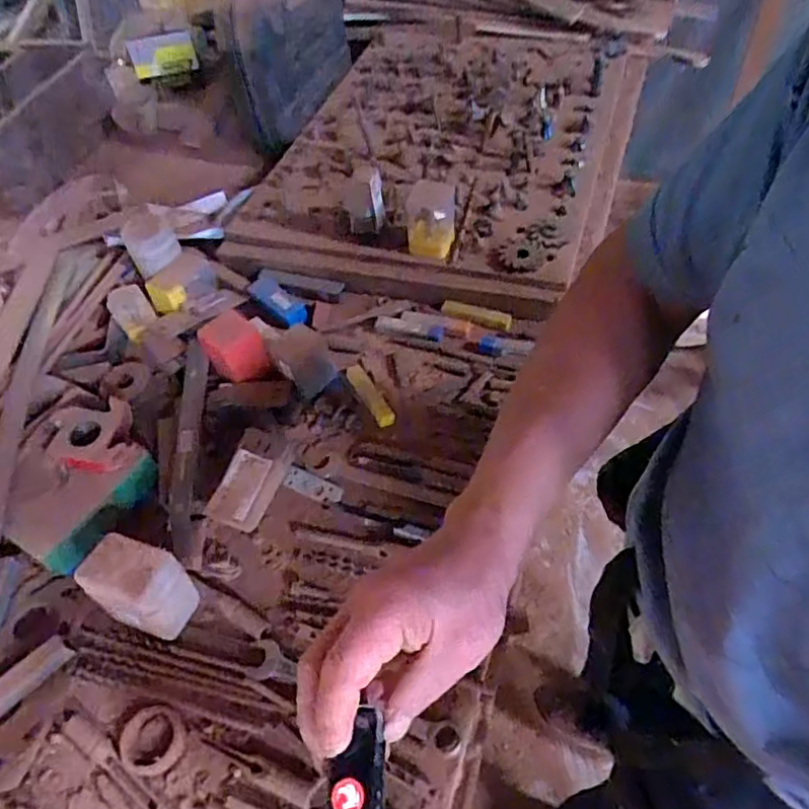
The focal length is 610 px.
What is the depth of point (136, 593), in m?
0.55
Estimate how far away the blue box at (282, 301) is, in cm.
84.6
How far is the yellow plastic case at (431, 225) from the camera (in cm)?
84.7
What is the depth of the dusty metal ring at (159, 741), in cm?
54.6
